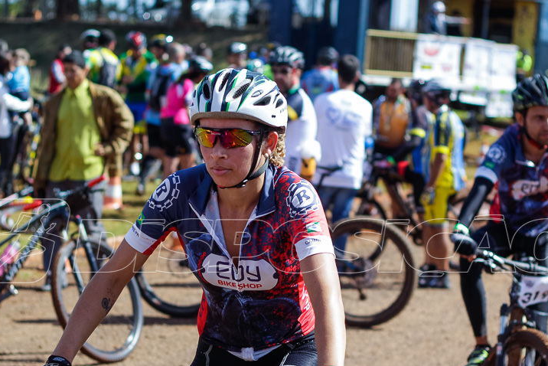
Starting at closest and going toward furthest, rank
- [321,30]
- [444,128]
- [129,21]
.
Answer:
1. [444,128]
2. [321,30]
3. [129,21]

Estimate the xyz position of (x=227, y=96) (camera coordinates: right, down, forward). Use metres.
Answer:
(-0.17, -0.32, 3.08)

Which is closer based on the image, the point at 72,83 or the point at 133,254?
the point at 133,254

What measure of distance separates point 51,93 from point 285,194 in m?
12.2

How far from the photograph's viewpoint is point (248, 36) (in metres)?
31.9

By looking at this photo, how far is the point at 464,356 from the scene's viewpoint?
7.33 m

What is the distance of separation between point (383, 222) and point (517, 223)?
2634mm

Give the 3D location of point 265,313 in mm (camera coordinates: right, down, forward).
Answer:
(-31, 509, 3267)

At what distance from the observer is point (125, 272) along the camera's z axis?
10.5 ft

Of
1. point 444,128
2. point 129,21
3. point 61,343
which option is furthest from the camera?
point 129,21

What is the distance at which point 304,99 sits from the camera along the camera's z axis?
26.9 ft

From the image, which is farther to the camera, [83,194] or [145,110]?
[145,110]

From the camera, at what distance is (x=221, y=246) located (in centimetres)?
323

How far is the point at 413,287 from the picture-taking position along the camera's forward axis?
26.4ft

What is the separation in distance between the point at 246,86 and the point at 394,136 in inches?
355

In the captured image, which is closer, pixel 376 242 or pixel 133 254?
pixel 133 254

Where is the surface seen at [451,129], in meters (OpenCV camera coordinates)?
(2.02, -0.61, 9.63)

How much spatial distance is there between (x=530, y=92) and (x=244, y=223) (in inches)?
106

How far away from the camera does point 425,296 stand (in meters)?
9.44

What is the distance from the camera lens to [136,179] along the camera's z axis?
14940mm

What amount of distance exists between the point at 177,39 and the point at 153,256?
23337mm

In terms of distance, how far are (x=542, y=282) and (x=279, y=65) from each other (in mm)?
4081

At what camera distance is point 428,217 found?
10139 millimetres
